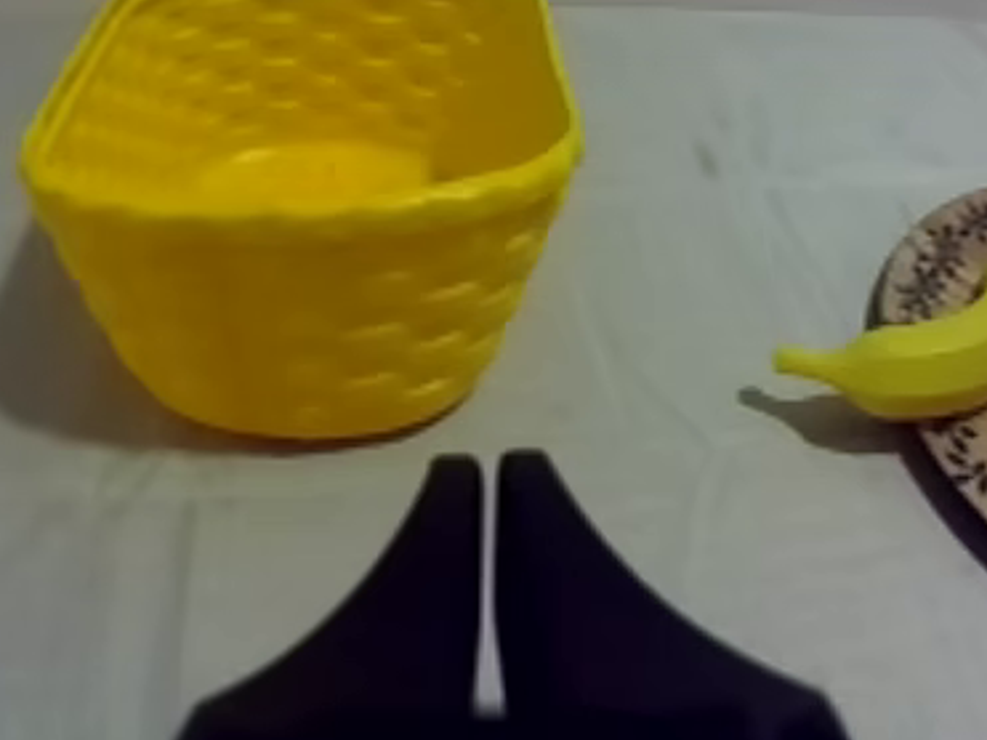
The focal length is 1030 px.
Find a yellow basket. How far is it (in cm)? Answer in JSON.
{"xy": [304, 139], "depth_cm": 53.0}
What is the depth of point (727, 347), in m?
0.427
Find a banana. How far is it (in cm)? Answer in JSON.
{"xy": [919, 371], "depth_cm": 35.9}
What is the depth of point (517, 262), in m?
0.344
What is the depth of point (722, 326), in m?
0.438
